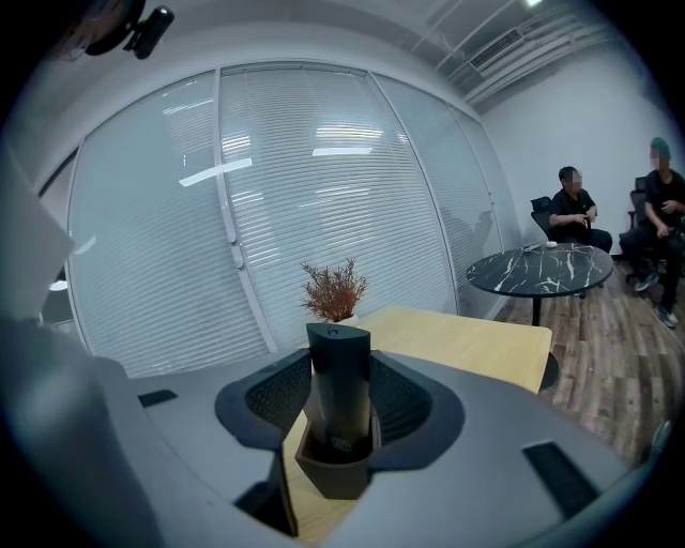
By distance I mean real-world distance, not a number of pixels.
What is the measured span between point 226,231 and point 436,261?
1071 millimetres

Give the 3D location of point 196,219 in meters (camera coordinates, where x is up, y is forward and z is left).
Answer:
(0.207, 0.494, 0.579)

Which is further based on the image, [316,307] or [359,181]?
[359,181]

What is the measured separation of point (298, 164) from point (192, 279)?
25.70 inches

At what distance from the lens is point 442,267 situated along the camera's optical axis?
35.76 inches

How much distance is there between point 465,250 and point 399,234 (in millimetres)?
617

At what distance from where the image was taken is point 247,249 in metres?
0.56

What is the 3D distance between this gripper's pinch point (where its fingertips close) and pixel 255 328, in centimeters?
59.4

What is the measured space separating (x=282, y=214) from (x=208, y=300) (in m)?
0.44

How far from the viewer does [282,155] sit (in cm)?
60.9

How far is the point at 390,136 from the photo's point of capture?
811 mm

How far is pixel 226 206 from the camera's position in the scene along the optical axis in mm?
518

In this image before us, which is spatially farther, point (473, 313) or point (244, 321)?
point (473, 313)

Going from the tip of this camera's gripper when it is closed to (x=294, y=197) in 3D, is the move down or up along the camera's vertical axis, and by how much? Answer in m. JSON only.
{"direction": "up", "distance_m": 0.365}

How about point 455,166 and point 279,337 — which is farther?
point 455,166

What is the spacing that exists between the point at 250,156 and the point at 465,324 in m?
1.00

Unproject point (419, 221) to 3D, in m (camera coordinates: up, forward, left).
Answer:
(0.291, 0.847, -0.433)

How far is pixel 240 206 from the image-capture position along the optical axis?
0.55 metres

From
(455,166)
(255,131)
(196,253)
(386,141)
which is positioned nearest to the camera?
(196,253)

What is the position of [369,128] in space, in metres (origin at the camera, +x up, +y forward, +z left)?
(0.848, 0.766, -0.160)

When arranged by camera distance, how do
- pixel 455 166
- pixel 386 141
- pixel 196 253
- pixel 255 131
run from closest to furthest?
pixel 196 253, pixel 255 131, pixel 386 141, pixel 455 166

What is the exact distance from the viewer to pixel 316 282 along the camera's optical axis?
0.52 metres

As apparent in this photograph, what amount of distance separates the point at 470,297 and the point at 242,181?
5.046 feet

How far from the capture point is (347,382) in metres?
0.09

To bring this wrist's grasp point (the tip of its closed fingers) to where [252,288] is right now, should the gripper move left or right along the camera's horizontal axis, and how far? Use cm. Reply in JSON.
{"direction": "left", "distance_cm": 32.8}

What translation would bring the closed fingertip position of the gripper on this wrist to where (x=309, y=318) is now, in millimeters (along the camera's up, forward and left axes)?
(-134, 524, 125)

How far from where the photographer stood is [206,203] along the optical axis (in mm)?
507
